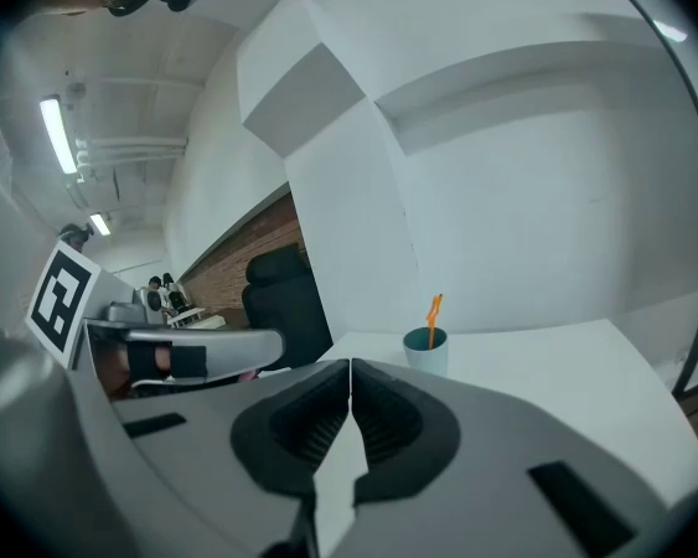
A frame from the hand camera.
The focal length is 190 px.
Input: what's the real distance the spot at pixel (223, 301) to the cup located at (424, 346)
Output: 238.7cm.
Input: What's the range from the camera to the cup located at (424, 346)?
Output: 34.0cm.
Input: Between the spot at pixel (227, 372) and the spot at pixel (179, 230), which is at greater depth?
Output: The spot at pixel (179, 230).
